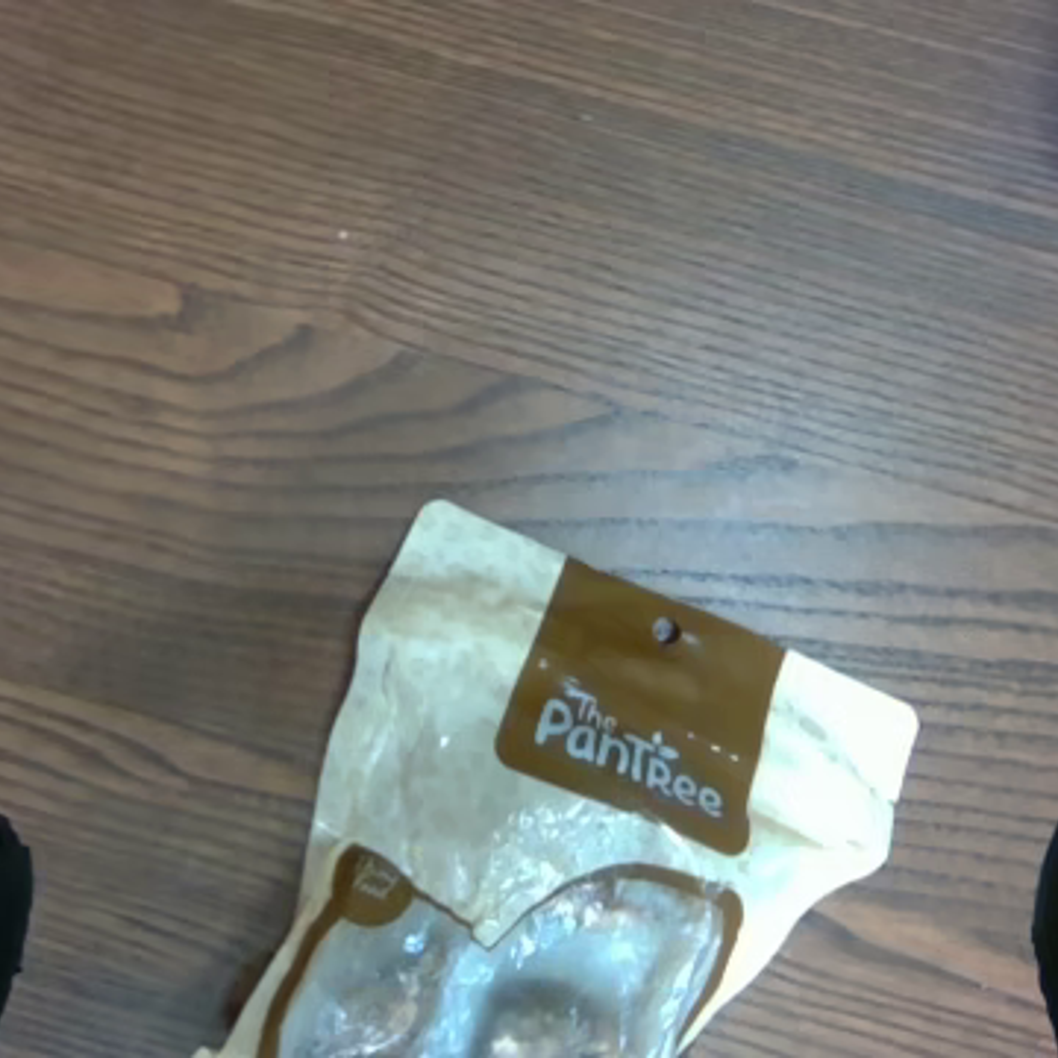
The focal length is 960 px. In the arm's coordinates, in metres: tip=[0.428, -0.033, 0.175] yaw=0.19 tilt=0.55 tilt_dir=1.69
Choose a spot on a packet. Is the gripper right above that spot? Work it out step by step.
Packet: pixel (612, 777)
Where the gripper would land: (489, 705)
Gap right in the picture: about 0.035 m
Gap up in the picture: about -0.020 m
Picture right, in the arm's axes = (cos(yaw), sin(yaw)) = (cos(0.19), sin(0.19)) = (0.982, 0.189)
Picture up, in the arm's axes = (-sin(yaw), cos(yaw)) = (-0.189, 0.982)
Move = gap right * picture right + gap up * picture up = 0.035 * (0.982, 0.189) + (-0.020) * (-0.189, 0.982) = (0.038, -0.013) m
Goal = tip + move = (0.428, -0.033) + (0.038, -0.013) = (0.466, -0.046) m
Length of the move = sqrt(0.038^2 + (-0.013)^2) = 0.040 m
Lined up (within 0.02 m)? 0.040 >= 0.02, so no
